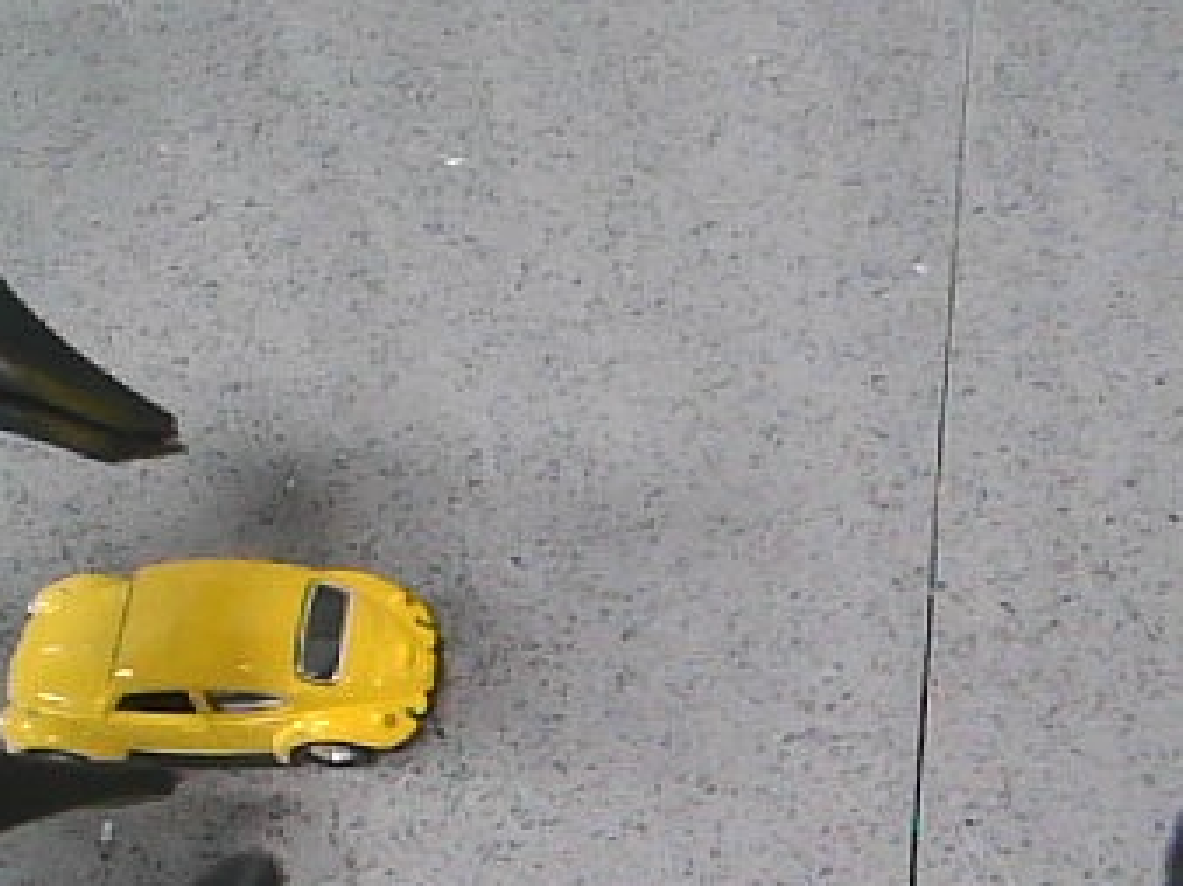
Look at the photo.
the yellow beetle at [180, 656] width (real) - 4.7 centimeters
